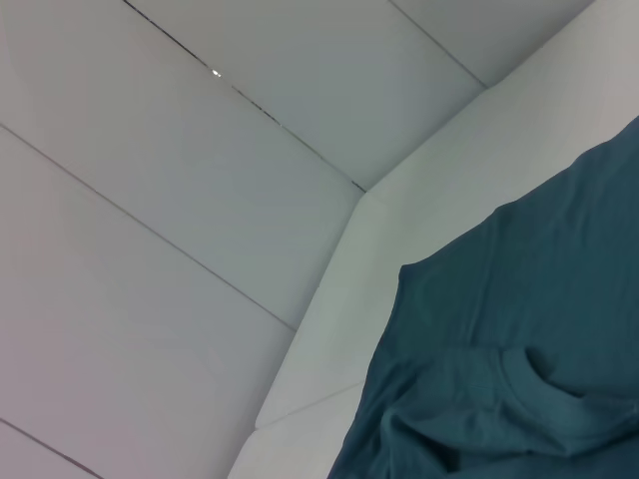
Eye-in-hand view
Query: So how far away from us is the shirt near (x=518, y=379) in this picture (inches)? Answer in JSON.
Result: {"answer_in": 19}
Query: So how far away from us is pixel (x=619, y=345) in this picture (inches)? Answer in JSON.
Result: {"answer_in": 17}
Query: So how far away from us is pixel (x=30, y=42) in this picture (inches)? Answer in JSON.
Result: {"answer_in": 41}
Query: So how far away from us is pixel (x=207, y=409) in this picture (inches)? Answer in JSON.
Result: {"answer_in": 40}
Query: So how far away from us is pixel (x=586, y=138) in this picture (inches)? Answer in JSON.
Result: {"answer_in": 25}
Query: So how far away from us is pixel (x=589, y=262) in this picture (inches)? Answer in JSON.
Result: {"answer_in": 20}
